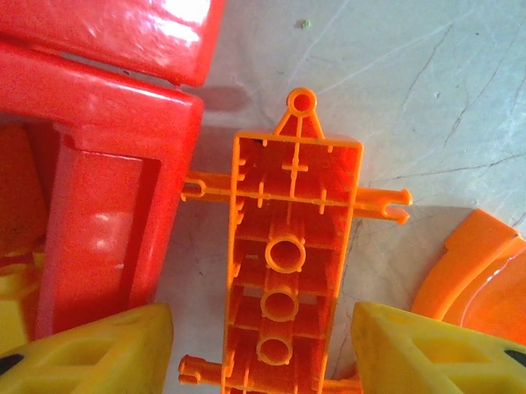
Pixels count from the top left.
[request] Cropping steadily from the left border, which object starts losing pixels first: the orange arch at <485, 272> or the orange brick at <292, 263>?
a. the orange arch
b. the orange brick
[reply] b. the orange brick
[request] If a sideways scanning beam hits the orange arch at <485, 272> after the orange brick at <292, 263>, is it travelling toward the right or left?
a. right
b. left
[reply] a. right
